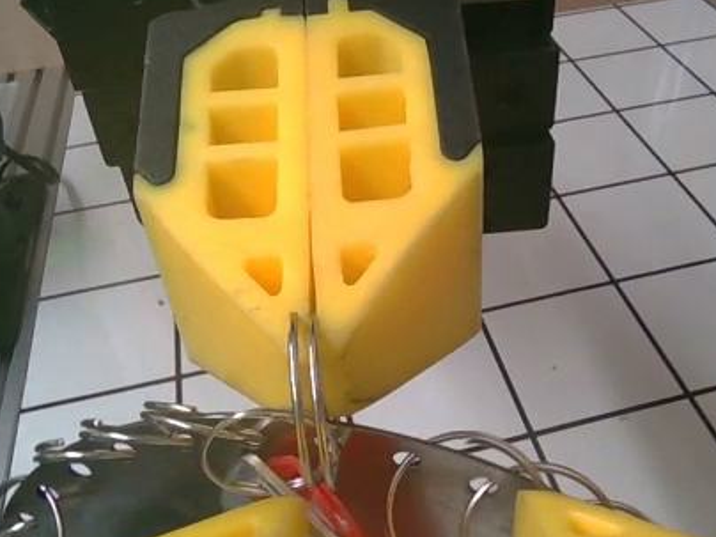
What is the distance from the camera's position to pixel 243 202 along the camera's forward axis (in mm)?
105

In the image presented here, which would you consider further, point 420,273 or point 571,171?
point 571,171

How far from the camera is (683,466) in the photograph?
1.226 feet

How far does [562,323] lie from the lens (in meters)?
0.455

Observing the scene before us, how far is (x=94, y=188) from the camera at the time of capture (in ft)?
1.997

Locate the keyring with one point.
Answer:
(295,396)

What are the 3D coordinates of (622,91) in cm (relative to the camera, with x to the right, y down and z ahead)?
(25.2, -16.9, 65.3)

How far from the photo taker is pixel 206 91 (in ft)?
0.359

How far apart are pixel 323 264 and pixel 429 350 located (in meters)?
0.023

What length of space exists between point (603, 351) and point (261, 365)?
0.383 meters

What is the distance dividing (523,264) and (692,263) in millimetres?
119

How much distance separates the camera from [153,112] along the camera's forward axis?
108 millimetres

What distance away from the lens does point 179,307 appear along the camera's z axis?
0.105 m

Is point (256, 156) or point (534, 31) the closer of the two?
point (256, 156)

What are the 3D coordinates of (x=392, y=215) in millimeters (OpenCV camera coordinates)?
(5, -7, 94)

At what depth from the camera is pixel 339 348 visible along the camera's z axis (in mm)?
88

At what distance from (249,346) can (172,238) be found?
18 mm

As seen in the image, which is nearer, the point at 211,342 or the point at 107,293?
the point at 211,342
